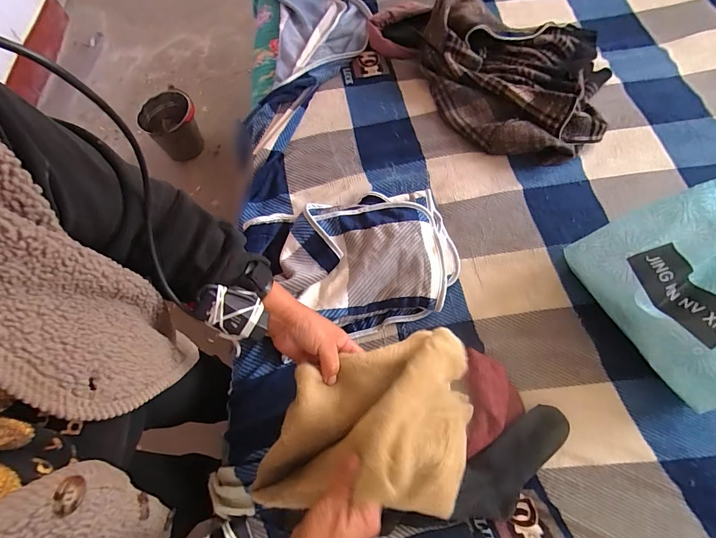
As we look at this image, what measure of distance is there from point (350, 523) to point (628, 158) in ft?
3.20

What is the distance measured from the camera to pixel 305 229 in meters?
0.73

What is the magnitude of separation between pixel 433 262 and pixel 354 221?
181mm

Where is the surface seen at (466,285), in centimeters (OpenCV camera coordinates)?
(21.7, 3.4, 74.9)

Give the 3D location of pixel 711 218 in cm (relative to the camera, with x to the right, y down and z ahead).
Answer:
(54.4, -7.8, 57.6)

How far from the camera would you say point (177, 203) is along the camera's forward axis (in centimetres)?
35.6

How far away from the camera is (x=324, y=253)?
725mm

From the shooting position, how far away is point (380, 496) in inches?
13.02

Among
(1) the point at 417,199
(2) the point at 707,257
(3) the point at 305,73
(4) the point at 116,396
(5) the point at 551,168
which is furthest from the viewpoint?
(3) the point at 305,73

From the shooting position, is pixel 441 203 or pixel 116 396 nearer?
pixel 116 396

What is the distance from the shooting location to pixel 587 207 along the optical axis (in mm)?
829

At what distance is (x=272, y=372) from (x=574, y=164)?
81.0cm

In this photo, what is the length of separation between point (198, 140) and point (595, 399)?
1746 millimetres

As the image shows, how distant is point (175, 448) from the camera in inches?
30.21

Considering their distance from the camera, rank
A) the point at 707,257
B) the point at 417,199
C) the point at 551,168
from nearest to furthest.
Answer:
1. the point at 707,257
2. the point at 417,199
3. the point at 551,168

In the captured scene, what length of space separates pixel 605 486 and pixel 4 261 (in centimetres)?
77.9

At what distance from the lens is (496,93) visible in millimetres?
903

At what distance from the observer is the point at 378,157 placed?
903mm

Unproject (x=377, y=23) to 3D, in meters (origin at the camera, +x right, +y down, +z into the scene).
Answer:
(0.054, -0.694, 1.060)

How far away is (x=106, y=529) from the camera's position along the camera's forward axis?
257mm

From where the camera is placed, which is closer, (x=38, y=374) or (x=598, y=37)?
(x=38, y=374)

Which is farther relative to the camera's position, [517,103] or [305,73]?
[305,73]

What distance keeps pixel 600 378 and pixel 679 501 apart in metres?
0.20
